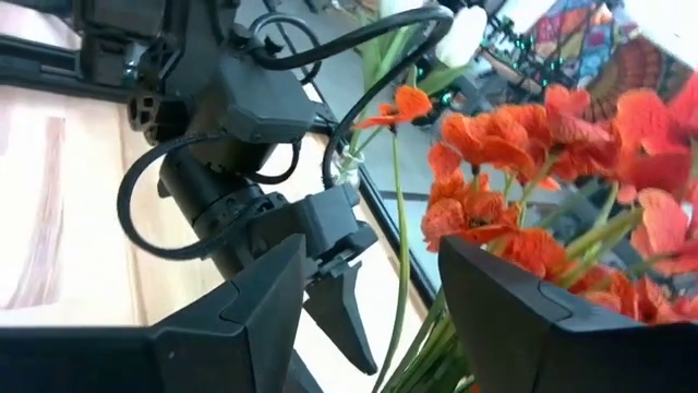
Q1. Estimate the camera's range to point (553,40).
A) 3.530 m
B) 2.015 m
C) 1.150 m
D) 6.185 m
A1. A

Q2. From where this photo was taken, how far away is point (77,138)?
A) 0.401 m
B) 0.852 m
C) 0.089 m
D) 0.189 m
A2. A

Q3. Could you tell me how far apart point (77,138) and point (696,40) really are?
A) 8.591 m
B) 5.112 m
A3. B

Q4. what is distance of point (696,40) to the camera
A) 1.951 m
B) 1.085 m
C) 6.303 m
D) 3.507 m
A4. D

